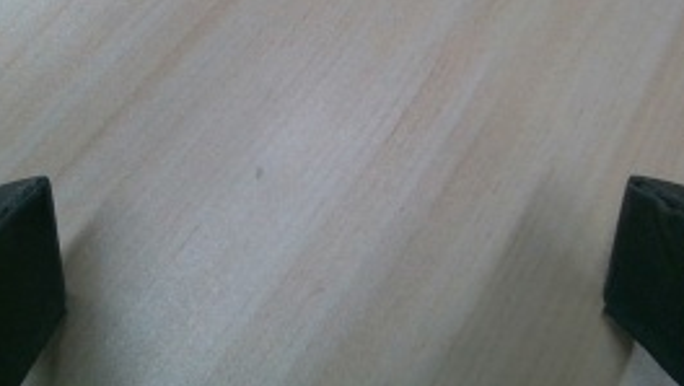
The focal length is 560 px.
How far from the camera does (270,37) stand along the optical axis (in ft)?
0.396

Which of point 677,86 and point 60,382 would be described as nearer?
point 60,382

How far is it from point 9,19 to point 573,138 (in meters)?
0.123

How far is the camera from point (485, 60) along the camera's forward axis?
4.90 inches

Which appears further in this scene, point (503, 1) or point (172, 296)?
point (503, 1)

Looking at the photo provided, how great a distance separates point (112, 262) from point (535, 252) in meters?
0.077

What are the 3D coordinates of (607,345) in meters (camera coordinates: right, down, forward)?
(0.045, 0.026, 0.103)

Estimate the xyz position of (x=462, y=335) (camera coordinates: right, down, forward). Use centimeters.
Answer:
(2.0, 2.4, 10.1)

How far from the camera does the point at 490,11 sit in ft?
0.426

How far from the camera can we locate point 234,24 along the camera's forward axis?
0.397 feet

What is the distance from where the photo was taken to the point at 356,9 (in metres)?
0.126

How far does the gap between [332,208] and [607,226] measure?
2.03 inches

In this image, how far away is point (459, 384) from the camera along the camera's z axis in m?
0.097

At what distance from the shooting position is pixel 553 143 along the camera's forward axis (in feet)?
0.386

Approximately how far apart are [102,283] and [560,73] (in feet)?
0.335

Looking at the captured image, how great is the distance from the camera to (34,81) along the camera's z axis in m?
0.110

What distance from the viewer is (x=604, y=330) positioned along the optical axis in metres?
0.104

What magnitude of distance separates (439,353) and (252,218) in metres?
0.040

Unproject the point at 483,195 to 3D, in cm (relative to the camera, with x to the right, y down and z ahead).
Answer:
(2.7, 0.0, 11.1)

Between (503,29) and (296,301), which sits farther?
(503,29)

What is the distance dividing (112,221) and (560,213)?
0.084 m
